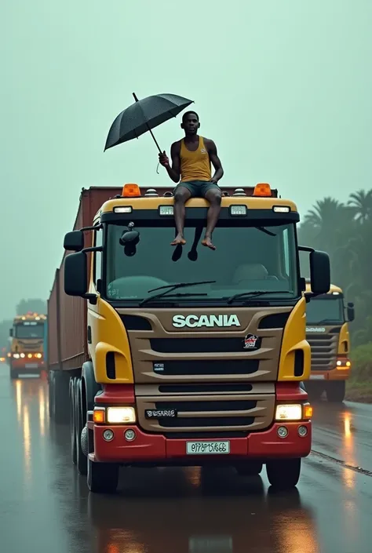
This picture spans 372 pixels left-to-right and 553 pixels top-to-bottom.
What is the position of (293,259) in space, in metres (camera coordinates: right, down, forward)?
(1.02, -0.16, 10.32)

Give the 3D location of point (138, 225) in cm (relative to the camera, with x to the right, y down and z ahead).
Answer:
(-45, -48, 1030)

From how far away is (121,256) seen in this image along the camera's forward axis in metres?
10.3

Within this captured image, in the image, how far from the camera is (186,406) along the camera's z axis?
993cm

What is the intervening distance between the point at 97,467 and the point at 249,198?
3001mm

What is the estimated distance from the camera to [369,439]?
16.3 meters

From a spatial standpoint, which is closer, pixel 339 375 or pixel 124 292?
pixel 124 292

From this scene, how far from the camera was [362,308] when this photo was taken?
67562 millimetres

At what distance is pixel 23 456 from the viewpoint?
14.9 meters

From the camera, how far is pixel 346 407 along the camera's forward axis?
82.6 feet

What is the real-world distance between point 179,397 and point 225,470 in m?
3.12

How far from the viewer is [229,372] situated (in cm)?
993

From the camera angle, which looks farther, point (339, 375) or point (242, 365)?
point (339, 375)

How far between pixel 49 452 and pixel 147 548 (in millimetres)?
8030

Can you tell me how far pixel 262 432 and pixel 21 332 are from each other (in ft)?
159

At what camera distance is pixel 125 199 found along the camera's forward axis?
33.9 ft

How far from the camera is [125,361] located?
9.87 meters

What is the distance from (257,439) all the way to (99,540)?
2241 mm

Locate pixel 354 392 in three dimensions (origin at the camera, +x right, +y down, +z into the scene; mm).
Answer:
(4857, 3351, 31359)

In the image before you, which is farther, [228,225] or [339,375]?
[339,375]

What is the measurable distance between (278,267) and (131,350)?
164cm
